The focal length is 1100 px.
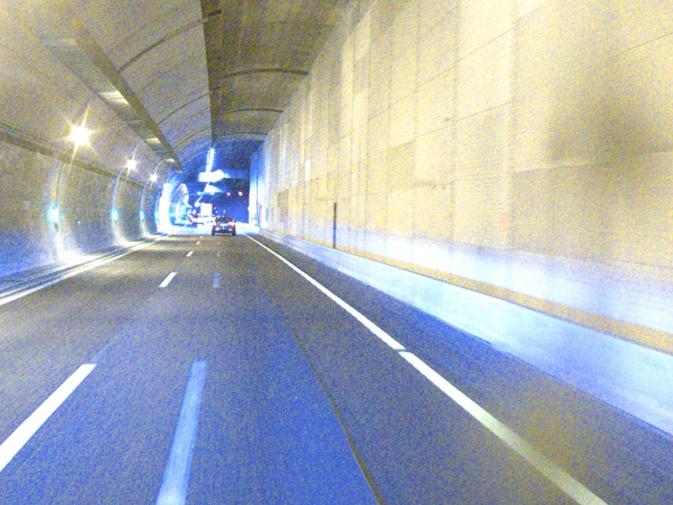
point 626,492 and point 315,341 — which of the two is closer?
point 626,492

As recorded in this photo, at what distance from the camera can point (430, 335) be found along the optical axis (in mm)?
14115

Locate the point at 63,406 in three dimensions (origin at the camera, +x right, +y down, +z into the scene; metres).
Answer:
(-2.15, 1.17, 8.63)

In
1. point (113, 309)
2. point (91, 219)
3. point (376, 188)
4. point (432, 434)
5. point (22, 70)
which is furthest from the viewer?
point (91, 219)

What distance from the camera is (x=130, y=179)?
2337 inches

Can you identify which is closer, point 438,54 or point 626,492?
point 626,492

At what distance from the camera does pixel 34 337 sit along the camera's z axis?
13.5 meters

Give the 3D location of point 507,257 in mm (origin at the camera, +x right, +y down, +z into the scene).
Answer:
(2426, 58, 15890)

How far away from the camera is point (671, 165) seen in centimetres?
1022

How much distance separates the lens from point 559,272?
1353 cm

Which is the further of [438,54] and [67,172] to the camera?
[67,172]

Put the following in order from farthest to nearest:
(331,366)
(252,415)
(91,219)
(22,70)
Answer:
(91,219), (22,70), (331,366), (252,415)

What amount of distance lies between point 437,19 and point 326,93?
2331 cm

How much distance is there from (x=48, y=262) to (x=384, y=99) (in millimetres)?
10446

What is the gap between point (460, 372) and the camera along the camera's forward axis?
10.8 metres

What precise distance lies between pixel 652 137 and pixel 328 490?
19.3ft

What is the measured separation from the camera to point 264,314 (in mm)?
16826

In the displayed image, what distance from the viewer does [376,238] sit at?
29.8m

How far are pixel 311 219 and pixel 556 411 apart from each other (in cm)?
4271

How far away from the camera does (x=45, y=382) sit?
9.91 metres

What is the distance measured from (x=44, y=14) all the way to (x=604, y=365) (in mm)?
13967

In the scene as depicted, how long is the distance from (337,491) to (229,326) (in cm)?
886

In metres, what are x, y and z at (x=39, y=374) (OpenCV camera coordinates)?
(-2.81, 1.10, 10.34)
